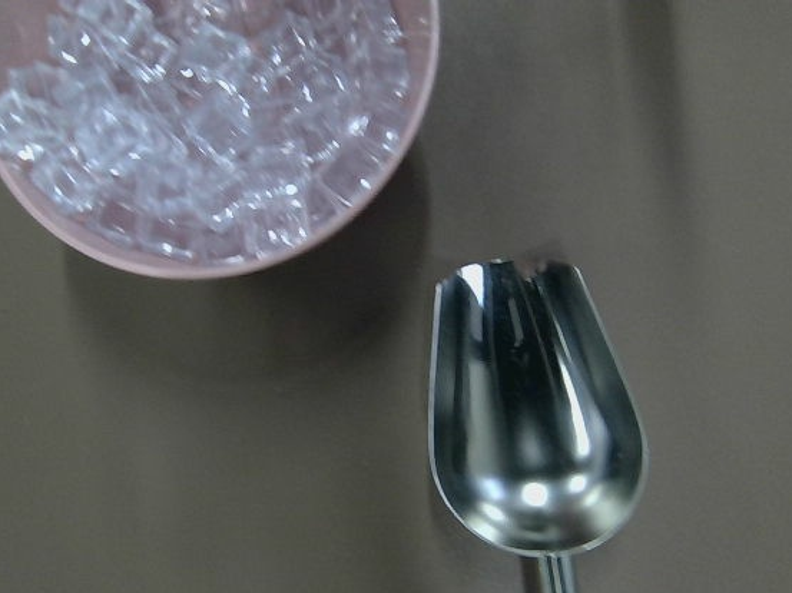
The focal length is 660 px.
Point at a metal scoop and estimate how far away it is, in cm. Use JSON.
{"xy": [536, 440], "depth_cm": 31.7}
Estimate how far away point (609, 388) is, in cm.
32.0
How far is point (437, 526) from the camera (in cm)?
35.2
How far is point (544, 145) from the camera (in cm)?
35.5
